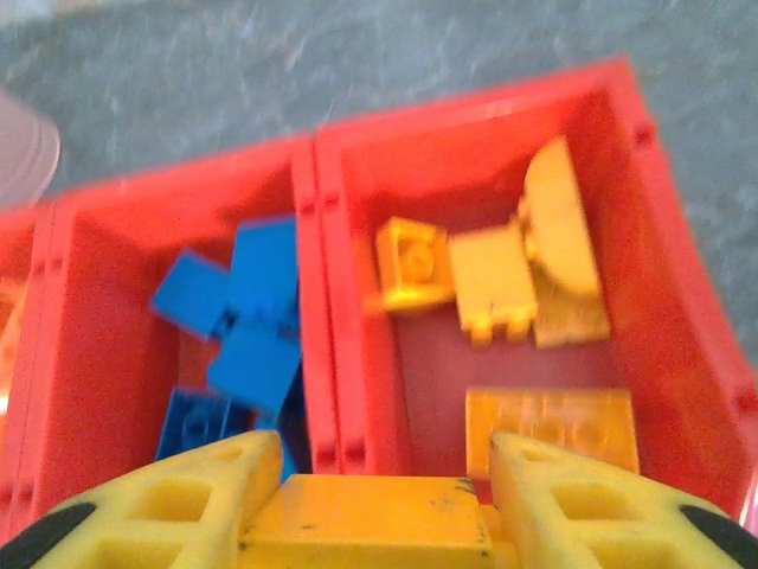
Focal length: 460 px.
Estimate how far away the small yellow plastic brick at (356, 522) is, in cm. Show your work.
Physical size ≈ 3.6 cm
Edge pixels: (254, 522), (483, 522)
Size in the image = 483 - 254 = 229 px
Depth = focal length · physical size / size in the image = 460 · 3.6 / 229 = 7.2 cm
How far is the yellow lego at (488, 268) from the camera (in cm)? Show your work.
Physical size ≈ 4.4 cm
Edge pixels: (479, 230), (502, 328)
Size in the image = √((502 - 479)² + (328 - 230)²) = 101 px
Depth = focal length · physical size / size in the image = 460 · 4.4 / 101 = 20.0 cm
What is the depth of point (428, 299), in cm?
20.5
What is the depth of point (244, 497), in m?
0.072
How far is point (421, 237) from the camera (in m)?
0.210
